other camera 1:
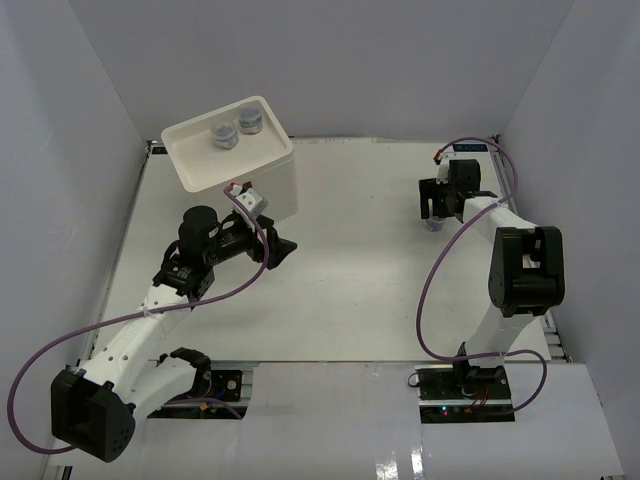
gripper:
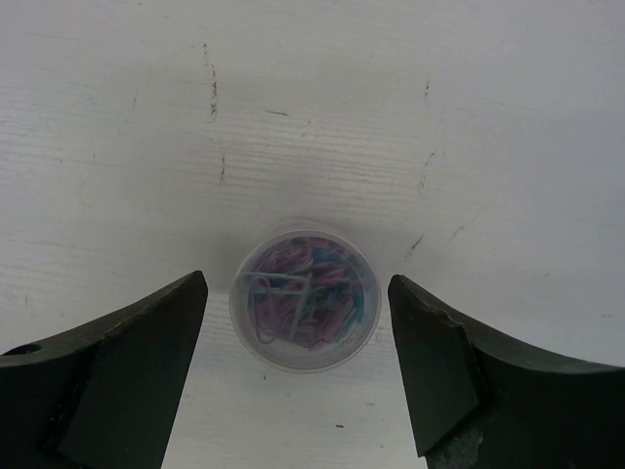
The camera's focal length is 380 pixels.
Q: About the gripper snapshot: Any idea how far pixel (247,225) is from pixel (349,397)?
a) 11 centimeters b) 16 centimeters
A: a)
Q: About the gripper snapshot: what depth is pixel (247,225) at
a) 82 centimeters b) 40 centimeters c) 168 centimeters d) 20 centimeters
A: d)
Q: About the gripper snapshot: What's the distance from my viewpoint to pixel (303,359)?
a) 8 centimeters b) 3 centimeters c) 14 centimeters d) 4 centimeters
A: c)
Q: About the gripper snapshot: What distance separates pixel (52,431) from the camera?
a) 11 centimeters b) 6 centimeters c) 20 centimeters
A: b)
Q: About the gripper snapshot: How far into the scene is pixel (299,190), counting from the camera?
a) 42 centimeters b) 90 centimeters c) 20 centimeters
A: c)
